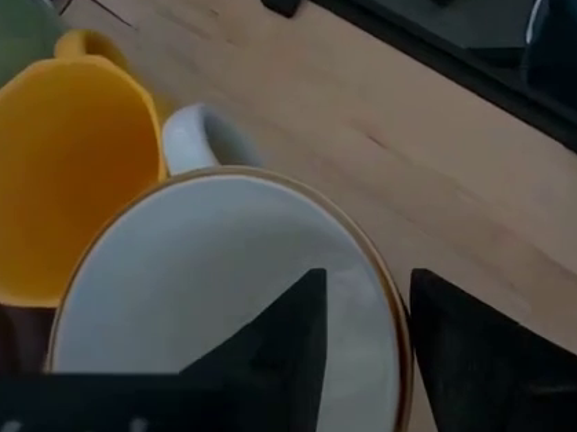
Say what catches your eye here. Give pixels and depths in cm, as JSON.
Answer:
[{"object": "mug", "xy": [212, 273], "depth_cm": 13.0}]

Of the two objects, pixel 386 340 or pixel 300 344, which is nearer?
pixel 300 344

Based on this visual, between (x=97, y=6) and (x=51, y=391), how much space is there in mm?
388

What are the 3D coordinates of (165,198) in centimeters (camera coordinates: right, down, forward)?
(-3.2, -0.5, 12.2)

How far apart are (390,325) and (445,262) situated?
0.543 feet

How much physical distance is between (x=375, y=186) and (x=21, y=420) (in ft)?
0.800

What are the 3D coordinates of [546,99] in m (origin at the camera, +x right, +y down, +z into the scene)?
(0.149, -0.067, 0.242)

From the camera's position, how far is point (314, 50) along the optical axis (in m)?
0.296

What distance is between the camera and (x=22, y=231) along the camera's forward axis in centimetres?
17.6

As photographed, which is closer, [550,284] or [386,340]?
[386,340]

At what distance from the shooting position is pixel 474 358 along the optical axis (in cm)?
6.9

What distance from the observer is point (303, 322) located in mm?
75

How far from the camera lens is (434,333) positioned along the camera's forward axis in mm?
86

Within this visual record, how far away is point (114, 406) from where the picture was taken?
0.116 feet

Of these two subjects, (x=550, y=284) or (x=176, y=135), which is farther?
(x=550, y=284)

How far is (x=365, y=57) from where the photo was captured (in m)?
0.284

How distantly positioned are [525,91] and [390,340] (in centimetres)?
21.6

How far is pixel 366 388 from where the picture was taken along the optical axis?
3.87 inches
